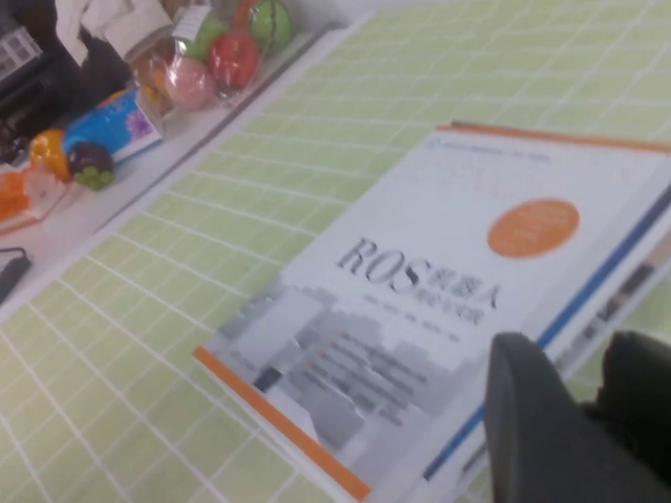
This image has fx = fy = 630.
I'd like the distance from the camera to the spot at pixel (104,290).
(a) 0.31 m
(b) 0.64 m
b
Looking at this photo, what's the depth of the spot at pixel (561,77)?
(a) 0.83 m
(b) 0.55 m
b
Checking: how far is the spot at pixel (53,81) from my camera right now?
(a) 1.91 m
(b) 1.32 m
a
